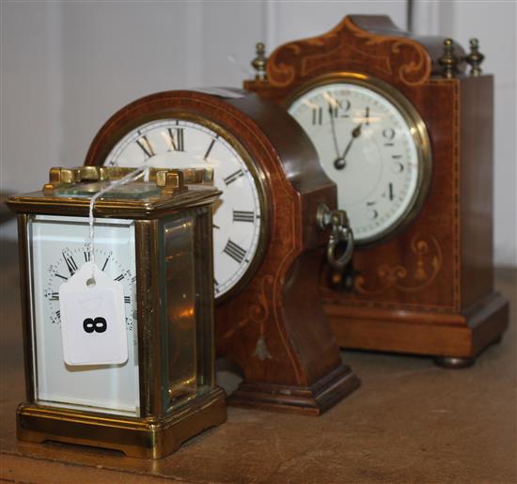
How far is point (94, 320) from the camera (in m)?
0.747
